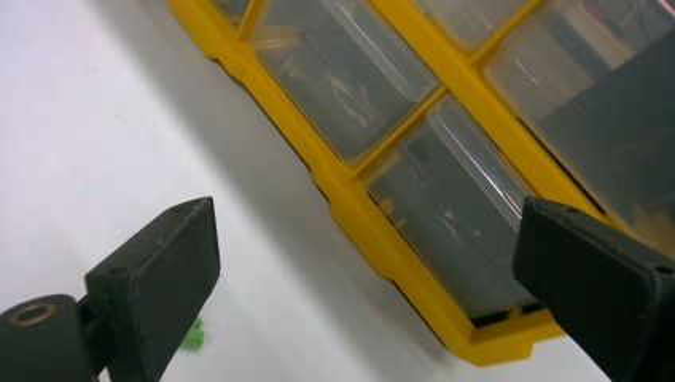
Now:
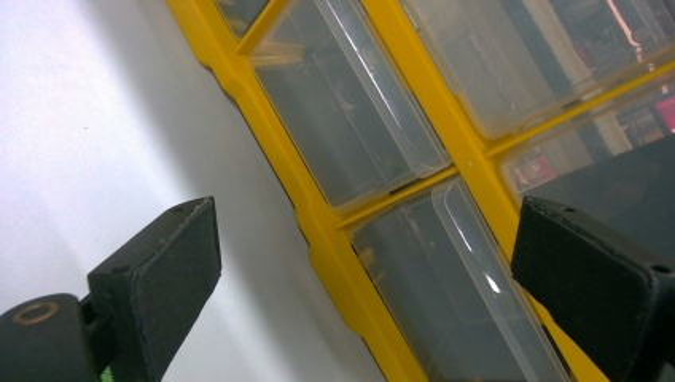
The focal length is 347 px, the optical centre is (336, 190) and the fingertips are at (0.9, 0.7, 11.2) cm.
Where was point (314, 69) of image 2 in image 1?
[311, 49]
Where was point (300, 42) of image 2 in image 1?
[293, 25]
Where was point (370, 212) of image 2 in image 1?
[377, 153]
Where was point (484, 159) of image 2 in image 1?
[468, 69]
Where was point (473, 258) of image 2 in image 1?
[484, 176]
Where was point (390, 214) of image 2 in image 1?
[397, 152]
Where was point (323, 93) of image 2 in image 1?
[324, 69]
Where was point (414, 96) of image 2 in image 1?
[394, 29]
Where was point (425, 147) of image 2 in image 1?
[412, 71]
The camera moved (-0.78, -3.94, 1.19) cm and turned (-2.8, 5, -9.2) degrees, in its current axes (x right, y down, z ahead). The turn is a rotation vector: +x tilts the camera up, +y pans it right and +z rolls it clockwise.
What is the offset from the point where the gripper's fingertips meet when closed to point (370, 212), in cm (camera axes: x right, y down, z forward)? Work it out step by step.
Match in image 1: (377, 153)
Lens distortion: small
Corrected for the turn = (377, 153) rotated by (2.8, -5, 9.2) degrees = (354, 141)
Parallax in y = 141 - 212 = -71 px
Pixels from centre = 141 - 190 = -49 px
Depth = (focal length * move down - pixels from centre * move ahead) / parallax = (347 * (-3.94) - (-49) * 1.19) / (-71) = (-1367.18 - (-58.31)) / (-71) = -1308.87 / (-71) = 18.4 cm
Right of the camera = (x - centre x) * depth / focal length = (370 - 336) * 18.4 / 347 = 1.8 cm
Down from the camera = (y - centre y) * depth / focal length = (212 - 190) * 18.4 / 347 = 1.2 cm
Offset = (right, down, depth) - fingertips = (1.8, 1.2, 18.4) - (0.9, 0.7, 11.2) = (0.9, 0.5, 7.2) cm
Would closing now pinch that exact spot? no
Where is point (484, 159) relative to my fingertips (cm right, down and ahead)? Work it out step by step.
Match in image 1: (468, 69)
Lens distortion: small
Corrected for the turn = (468, 69) rotated by (2.8, -5, 9.2) degrees = (455, 74)
Parallax in y = 74 - 159 = -85 px
Pixels from centre = 74 - 190 = -116 px
Depth = (focal length * move down - pixels from centre * move ahead) / parallax = (347 * (-3.94) - (-116) * 1.19) / (-85) = (-1367.18 - (-138.04)) / (-85) = -1229.14 / (-85) = 14.5 cm
Right of the camera = (x - centre x) * depth / focal length = (484 - 336) * 14.5 / 347 = 6.2 cm
Down from the camera = (y - centre y) * depth / focal length = (159 - 190) * 14.5 / 347 = -1.3 cm
Offset = (right, down, depth) - fingertips = (6.2, -1.3, 14.5) - (0.9, 0.7, 11.2) = (5.3, -2.0, 3.3) cm
Would closing now pinch that exact spot? no
